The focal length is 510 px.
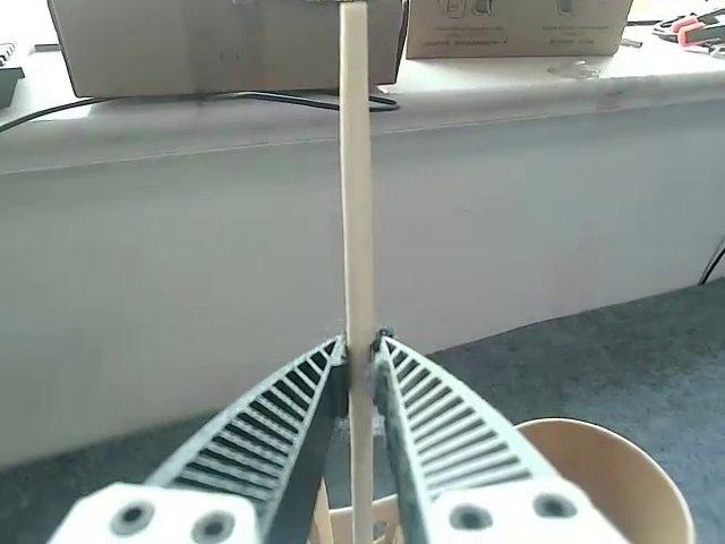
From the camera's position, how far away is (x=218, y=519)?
0.241ft

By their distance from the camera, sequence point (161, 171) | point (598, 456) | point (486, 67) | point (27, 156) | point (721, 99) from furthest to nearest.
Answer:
1. point (721, 99)
2. point (486, 67)
3. point (161, 171)
4. point (27, 156)
5. point (598, 456)

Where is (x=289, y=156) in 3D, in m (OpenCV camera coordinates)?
(-0.050, -0.078, 0.352)

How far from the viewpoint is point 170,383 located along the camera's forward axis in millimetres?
422

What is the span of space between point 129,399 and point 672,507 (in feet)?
1.245

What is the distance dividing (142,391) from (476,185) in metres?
0.320

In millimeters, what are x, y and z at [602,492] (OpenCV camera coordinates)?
(101, 93, 215)

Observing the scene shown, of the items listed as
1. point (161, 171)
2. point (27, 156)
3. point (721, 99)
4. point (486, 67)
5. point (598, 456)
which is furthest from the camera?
point (721, 99)

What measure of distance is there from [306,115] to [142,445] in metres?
0.305

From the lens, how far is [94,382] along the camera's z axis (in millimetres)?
395

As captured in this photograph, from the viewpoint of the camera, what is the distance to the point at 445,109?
343 mm

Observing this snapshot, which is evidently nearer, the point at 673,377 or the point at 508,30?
the point at 508,30

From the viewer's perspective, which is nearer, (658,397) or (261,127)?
(261,127)

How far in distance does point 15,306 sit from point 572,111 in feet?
1.347

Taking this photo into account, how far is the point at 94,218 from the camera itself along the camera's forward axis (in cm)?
32.8

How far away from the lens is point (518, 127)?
0.399 meters

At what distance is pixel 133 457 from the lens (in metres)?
0.416

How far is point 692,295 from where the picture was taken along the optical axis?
60.8 cm

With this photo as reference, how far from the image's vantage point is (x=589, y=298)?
55.9 cm

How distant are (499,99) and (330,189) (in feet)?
0.436

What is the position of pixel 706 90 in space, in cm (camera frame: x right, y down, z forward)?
(27.5, -14.4, 40.8)

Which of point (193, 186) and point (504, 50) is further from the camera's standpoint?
point (504, 50)

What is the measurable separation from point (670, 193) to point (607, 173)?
96mm
